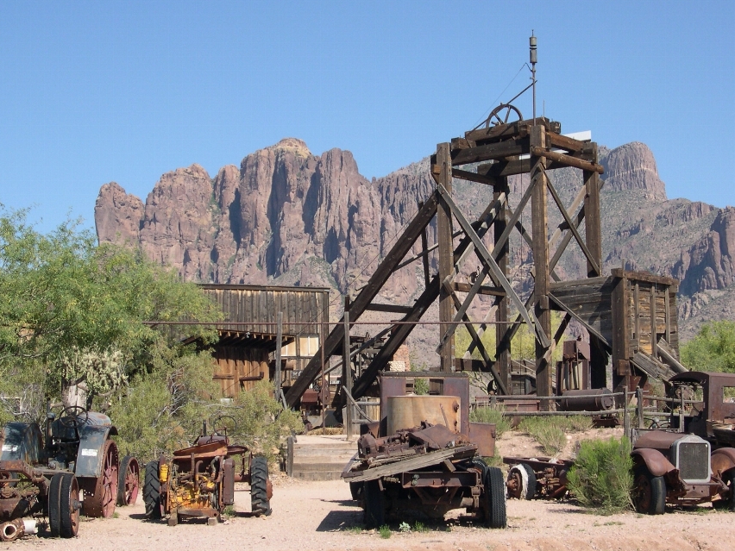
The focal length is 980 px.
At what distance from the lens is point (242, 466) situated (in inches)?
588

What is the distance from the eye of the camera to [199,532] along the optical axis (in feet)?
41.5

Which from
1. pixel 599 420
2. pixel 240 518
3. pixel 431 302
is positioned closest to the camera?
pixel 240 518

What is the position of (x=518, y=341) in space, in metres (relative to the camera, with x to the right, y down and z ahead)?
(8.49, 3.75, 55.39)

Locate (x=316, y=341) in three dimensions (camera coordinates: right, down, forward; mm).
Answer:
(-2338, 3026, 44661)

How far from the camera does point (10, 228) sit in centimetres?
1509

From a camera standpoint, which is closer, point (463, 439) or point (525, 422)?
point (463, 439)

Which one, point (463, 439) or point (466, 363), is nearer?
point (463, 439)

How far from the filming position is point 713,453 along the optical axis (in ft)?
47.8

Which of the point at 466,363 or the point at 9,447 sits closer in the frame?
the point at 9,447

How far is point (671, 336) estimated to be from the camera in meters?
23.1

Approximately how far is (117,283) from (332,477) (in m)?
5.79

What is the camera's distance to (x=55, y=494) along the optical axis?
1172 centimetres

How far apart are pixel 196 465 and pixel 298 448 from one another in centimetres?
661

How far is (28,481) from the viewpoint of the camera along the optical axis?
12.0 meters

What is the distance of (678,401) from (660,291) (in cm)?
534

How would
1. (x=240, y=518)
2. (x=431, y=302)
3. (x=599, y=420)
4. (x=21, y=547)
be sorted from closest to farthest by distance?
(x=21, y=547), (x=240, y=518), (x=599, y=420), (x=431, y=302)

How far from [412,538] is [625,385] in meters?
10.2

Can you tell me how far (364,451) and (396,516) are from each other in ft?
3.63

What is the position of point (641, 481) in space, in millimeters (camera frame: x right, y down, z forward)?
(3949, 2973, 14175)

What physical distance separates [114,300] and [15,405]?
18.3 ft

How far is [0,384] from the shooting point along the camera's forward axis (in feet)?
60.4

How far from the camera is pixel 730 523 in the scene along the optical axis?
13182 mm
